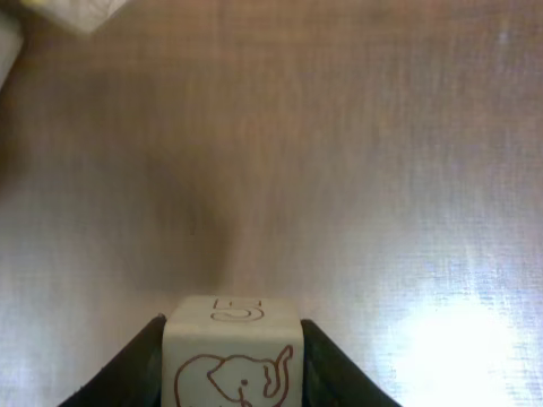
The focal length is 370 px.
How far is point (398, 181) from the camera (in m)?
0.120
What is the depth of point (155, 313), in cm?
13.1
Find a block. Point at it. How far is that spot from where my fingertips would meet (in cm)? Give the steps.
Where the fingertips would meet: pixel (230, 337), depth: about 9.5 cm
Block: pixel (232, 363), depth: about 7.9 cm
Forward = object depth - fingertip depth = 7.9 - 9.5 = -1.6 cm
Right of the fingertips: about 0.1 cm
Down from the fingertips: about 0.0 cm
Distance = sqrt(forward^2 + right^2 + down^2) = sqrt((-1.6)^2 + 0.1^2 + 0.0^2) = 1.6 cm
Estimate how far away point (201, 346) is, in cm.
7.9
